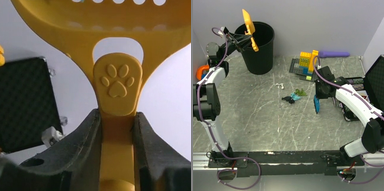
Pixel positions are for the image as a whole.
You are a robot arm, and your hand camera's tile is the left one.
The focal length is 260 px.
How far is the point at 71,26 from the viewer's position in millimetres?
119

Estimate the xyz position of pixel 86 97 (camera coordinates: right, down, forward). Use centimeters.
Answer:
(-2.8, 0.8, 92.0)

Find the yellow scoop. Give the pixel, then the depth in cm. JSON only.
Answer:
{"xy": [116, 19], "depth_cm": 12.3}

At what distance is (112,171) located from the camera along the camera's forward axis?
0.144m

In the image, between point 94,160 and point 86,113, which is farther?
point 86,113

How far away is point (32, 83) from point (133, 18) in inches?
30.29

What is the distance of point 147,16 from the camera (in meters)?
0.122

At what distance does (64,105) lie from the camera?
36.19 inches

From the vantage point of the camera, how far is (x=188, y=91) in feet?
3.205

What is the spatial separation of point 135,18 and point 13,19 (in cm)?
80.4

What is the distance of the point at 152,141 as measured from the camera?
0.310 feet

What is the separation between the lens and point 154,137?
0.099m

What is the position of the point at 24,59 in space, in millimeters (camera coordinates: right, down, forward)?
(-227, -117, 857)

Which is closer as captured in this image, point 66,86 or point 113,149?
point 113,149

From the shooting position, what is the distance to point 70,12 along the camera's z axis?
4.96 inches

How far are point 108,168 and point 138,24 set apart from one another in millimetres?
79

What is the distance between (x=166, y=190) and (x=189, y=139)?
1.079 m

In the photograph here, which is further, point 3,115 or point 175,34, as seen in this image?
point 3,115
